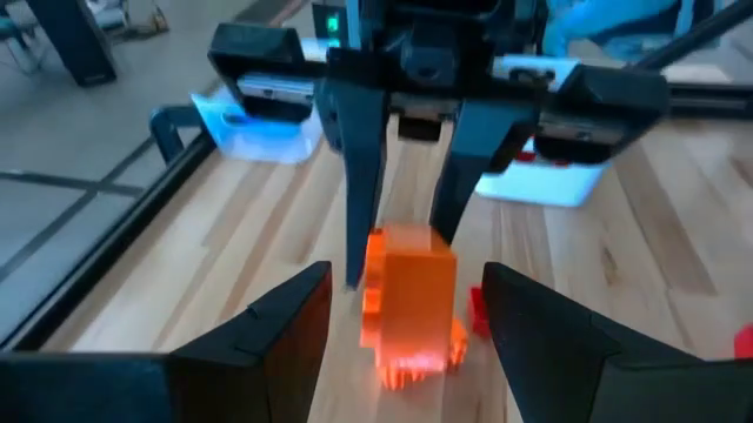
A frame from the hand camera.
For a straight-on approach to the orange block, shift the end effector one millimetre to the left and nine millimetres down.
